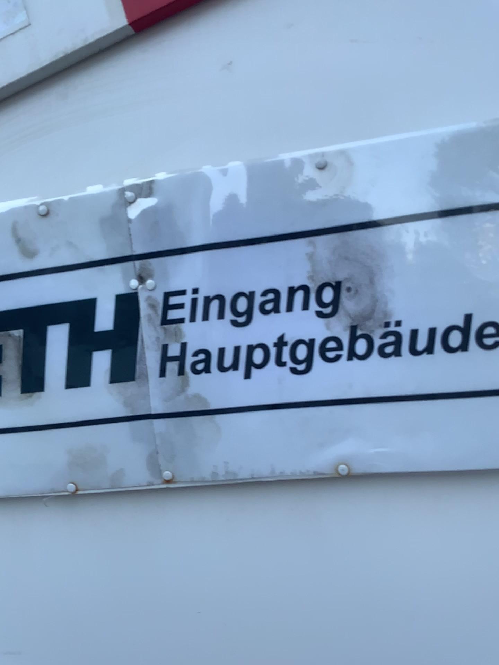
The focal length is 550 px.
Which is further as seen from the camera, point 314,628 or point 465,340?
point 314,628

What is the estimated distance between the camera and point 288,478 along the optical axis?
1.76 ft

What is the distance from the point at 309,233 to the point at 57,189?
30 cm

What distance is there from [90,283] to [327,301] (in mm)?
238

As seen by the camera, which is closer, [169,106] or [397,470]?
[397,470]

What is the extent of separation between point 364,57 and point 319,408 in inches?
13.8

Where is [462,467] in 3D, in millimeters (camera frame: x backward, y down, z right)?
(-515, 133, 200)

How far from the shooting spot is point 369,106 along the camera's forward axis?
54 cm

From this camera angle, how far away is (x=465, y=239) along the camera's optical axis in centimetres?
49

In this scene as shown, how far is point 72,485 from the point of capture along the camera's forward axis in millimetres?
585

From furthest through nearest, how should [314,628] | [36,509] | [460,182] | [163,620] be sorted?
[36,509]
[163,620]
[314,628]
[460,182]

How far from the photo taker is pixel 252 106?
572mm

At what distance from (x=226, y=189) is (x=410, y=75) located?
215 millimetres

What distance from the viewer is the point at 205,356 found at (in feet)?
1.76

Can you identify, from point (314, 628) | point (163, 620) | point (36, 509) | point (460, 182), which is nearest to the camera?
point (460, 182)

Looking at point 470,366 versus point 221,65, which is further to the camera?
point 221,65

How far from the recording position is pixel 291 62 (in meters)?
0.56

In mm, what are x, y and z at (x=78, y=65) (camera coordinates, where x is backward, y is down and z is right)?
(-604, -285, -187)

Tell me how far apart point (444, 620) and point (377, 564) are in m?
0.08

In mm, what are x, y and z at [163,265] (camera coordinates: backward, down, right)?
(-544, -59, -83)

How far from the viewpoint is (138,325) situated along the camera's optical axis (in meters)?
0.55

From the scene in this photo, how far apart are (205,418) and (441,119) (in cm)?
37

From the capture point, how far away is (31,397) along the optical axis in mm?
578
